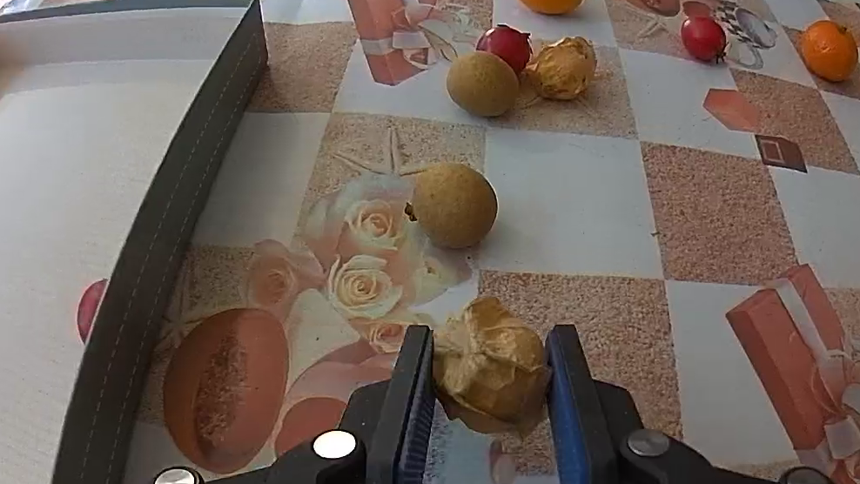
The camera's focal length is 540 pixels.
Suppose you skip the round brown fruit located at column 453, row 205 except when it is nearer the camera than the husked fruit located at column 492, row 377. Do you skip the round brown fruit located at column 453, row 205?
yes
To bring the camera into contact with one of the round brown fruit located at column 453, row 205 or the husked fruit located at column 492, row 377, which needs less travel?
the husked fruit
